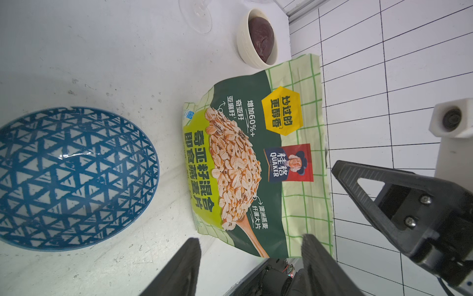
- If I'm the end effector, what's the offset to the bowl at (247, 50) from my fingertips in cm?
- 1.2 cm right, 10.0 cm up, 32.9 cm forward
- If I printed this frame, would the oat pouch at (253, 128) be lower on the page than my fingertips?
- no
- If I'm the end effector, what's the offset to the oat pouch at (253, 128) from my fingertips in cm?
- 1.4 cm right, 1.9 cm up, 12.0 cm forward
